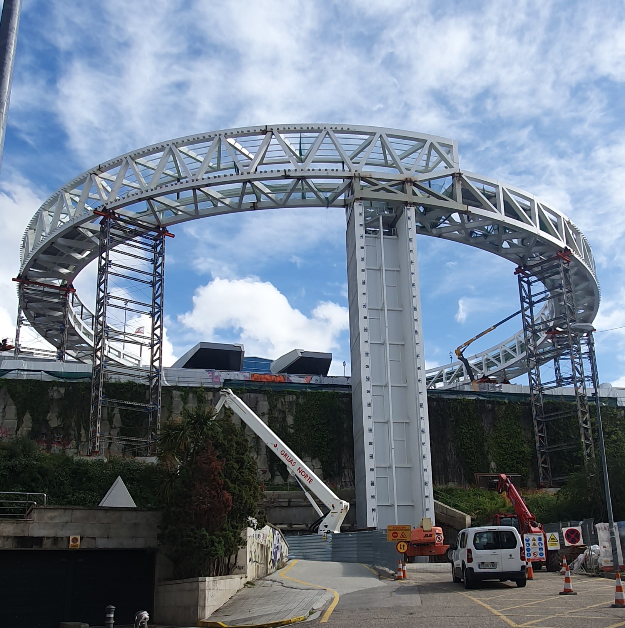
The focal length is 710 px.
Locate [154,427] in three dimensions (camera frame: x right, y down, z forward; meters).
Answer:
(-10.12, 7.28, 45.62)

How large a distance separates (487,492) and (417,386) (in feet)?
30.0

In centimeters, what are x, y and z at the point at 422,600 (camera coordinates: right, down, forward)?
(280, 728, 1808)

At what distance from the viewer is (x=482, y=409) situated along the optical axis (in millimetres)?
51906

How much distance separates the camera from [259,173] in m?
46.8

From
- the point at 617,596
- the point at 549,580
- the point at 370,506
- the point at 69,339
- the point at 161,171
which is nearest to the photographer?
the point at 617,596

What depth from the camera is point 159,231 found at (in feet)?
164

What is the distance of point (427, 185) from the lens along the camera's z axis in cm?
4925

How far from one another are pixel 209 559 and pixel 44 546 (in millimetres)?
6156

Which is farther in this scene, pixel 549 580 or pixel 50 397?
pixel 50 397

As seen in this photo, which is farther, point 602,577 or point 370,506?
point 370,506

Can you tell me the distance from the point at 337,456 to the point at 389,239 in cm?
1506

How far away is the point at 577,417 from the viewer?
52062 millimetres

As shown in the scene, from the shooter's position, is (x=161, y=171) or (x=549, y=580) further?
(x=161, y=171)

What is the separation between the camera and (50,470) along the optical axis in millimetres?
34781

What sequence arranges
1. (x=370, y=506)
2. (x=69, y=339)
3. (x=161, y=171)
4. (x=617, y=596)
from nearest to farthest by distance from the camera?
1. (x=617, y=596)
2. (x=370, y=506)
3. (x=161, y=171)
4. (x=69, y=339)

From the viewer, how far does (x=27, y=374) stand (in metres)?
49.2

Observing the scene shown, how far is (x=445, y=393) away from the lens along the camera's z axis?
53.4 metres

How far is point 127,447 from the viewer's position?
150 ft

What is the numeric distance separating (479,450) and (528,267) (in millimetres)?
15008

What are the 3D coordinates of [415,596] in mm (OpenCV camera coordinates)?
(2741, 7551, 19031)

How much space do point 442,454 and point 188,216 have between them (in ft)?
79.9

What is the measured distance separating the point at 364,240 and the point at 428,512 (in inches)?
682
